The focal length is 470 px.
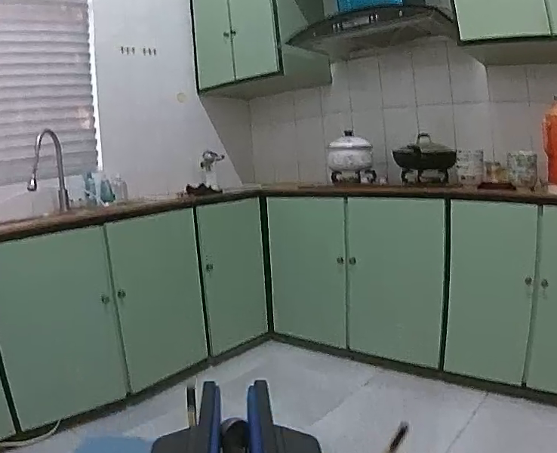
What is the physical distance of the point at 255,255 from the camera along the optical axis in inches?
90.75

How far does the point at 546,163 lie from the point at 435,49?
2.869ft

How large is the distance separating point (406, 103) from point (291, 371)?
1.48 meters

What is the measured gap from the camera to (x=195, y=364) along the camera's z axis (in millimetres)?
2072

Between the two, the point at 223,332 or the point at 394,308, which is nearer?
the point at 394,308

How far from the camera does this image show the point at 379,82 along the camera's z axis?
2406 mm

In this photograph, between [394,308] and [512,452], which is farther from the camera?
[394,308]

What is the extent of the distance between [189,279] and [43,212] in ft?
2.47

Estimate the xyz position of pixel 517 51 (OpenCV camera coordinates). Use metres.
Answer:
(1.013, -0.752, 1.671)

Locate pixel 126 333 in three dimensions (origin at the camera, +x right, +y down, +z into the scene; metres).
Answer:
(-0.593, 0.413, 1.710)

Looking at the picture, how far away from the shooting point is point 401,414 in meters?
1.58

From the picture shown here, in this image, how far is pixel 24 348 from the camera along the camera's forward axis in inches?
54.92

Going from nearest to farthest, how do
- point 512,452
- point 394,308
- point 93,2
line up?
point 512,452, point 394,308, point 93,2

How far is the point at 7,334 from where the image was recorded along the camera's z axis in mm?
1352

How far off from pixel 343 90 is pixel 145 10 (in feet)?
3.98

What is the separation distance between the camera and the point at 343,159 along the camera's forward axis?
221.2 centimetres

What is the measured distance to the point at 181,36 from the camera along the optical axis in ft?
8.45

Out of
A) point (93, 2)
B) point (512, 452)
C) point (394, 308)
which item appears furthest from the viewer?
point (93, 2)

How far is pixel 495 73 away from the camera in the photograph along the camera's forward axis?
1.99 m

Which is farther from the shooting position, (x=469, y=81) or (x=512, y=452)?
(x=469, y=81)

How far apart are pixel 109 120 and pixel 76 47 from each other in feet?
1.41

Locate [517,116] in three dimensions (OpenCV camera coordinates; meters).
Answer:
(1.136, -0.540, 1.952)

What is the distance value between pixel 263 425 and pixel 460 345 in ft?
6.08
